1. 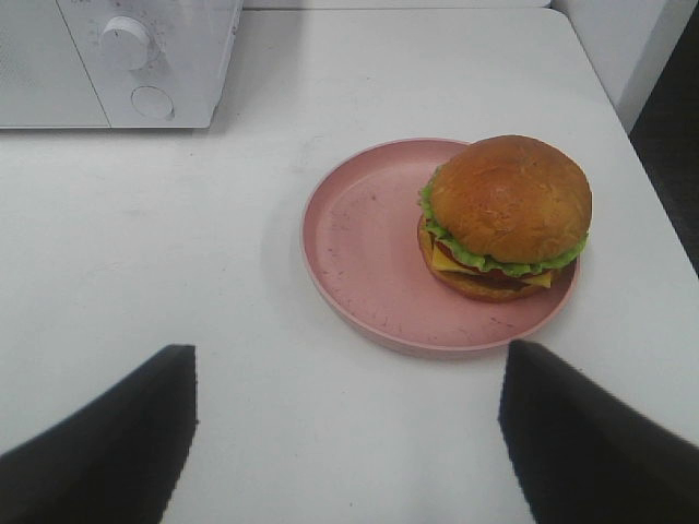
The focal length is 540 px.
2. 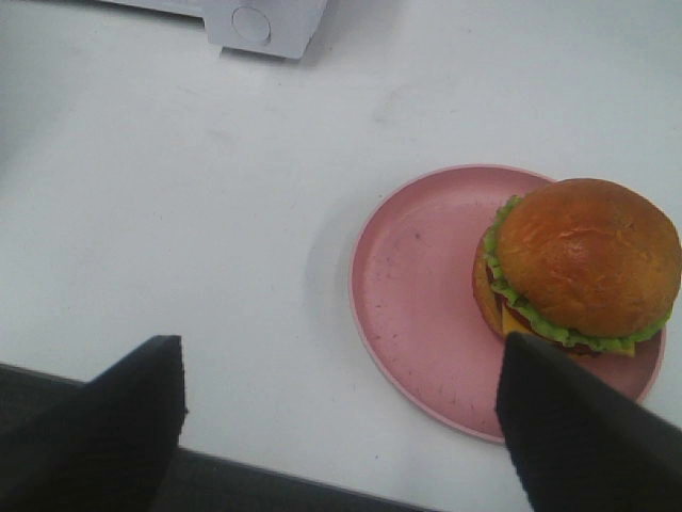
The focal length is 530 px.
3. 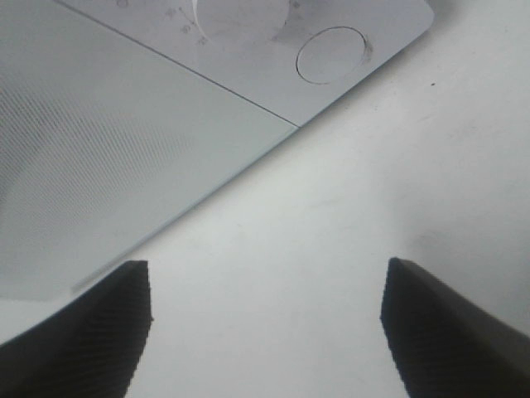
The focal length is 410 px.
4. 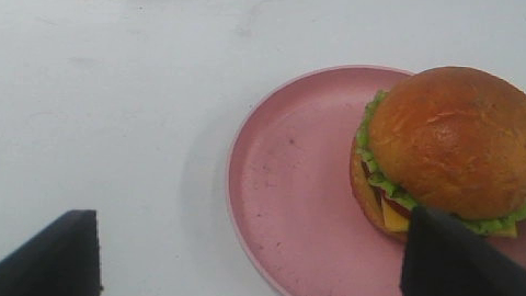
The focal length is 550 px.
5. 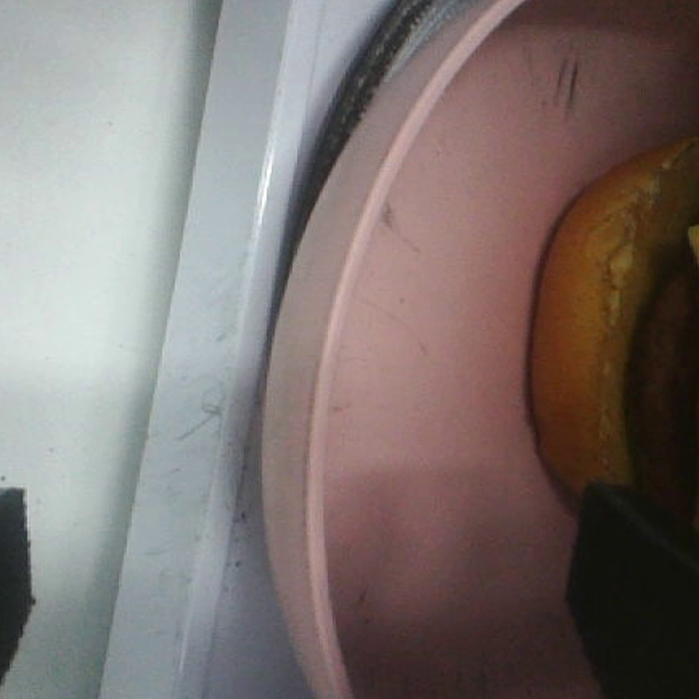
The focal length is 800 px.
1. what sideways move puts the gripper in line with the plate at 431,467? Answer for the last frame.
Right: 1.3 in.
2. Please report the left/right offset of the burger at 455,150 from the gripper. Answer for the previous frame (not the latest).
Right: 4.4 in.
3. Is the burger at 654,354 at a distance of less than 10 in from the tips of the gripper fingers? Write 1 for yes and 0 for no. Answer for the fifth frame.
1
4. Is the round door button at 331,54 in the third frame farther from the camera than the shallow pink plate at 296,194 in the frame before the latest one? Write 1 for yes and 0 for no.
0
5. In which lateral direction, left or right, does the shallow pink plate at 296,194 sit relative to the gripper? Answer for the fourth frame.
Right.
